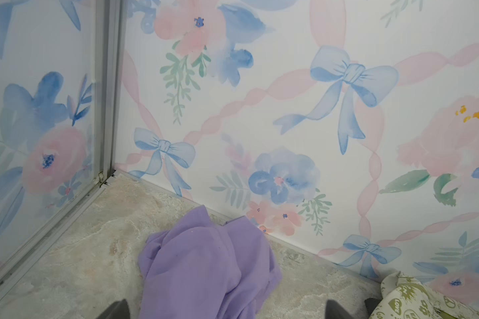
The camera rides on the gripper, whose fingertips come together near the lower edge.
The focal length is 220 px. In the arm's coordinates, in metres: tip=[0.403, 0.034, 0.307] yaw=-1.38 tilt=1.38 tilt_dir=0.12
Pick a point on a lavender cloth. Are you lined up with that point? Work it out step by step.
Lavender cloth: at (211, 272)
Where the gripper would land if lowered straight down: below the image
Error right in the image: about 0.065 m
Error up in the image: about 0.163 m
Image right, in the arm's axes = (cos(yaw), sin(yaw)) = (cos(-1.38), sin(-1.38)) = (0.190, -0.982)
Image up, in the arm's axes = (-sin(yaw), cos(yaw)) = (0.982, 0.190)
Move = error right * image right + error up * image up = 0.065 * (0.190, -0.982) + 0.163 * (0.982, 0.190) = (0.172, -0.033) m
New position = tip + move = (0.403, 0.034) + (0.172, -0.033) = (0.575, 0.001) m
Length of the move = sqrt(0.172^2 + (-0.033)^2) = 0.175 m
Lined up (within 0.02 m)? 0.175 >= 0.02, so no
